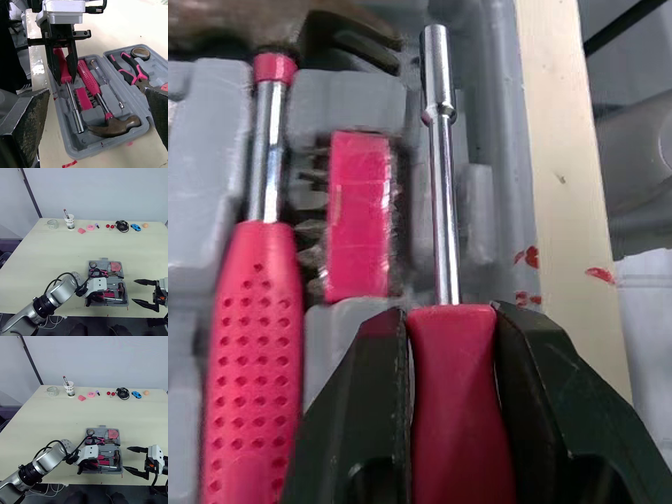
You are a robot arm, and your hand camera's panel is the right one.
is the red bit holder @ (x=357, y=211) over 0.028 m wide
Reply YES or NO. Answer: NO
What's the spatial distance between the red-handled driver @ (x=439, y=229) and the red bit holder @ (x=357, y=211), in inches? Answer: 1
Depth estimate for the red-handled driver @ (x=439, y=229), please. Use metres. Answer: 0.11
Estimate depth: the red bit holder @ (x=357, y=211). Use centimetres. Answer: 12
